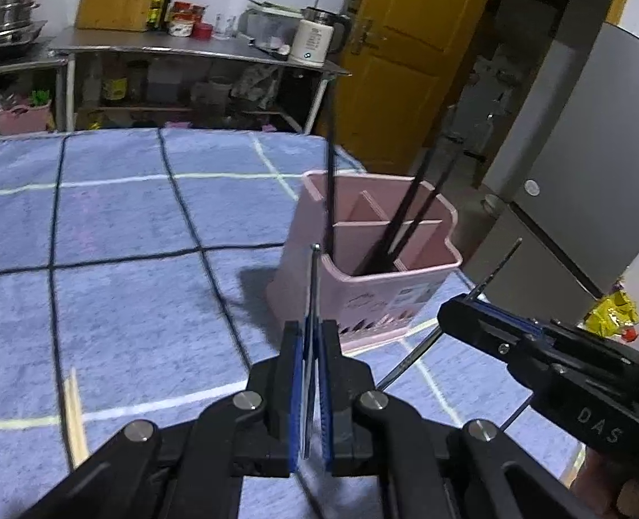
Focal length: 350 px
Looking at this photo, what's the depth of the point at (348, 376)? Tell me briefly.
Answer: I'd say 9.1 cm.
distance camera the point at (579, 221)
Tell me briefly.
Answer: Roughly 90.0 cm from the viewpoint.
Distance from camera to the point at (480, 71) minus distance to the point at (273, 299): what is it? Tell me briefly.
Answer: 268.9 cm more distance.
